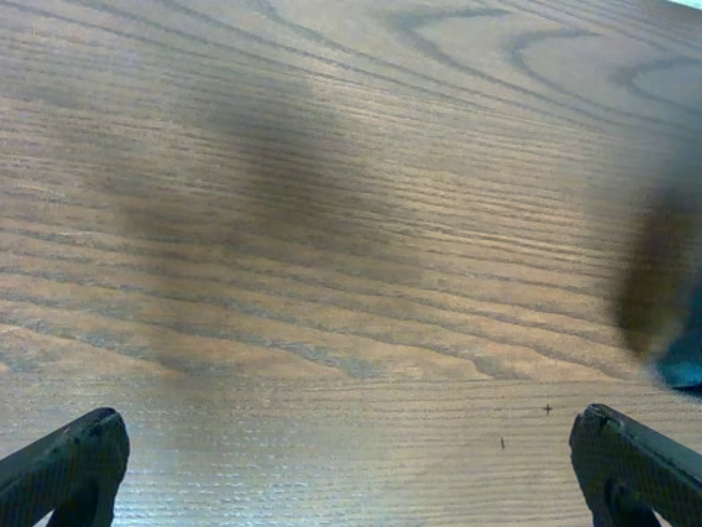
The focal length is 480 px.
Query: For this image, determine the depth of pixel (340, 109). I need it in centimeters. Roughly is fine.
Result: 31
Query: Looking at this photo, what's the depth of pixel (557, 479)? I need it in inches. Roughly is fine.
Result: 11
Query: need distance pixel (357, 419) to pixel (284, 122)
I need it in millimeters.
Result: 181
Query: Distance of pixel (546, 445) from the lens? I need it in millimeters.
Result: 282
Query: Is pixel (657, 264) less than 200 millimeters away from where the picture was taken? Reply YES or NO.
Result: NO
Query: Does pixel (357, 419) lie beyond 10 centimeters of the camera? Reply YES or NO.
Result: YES
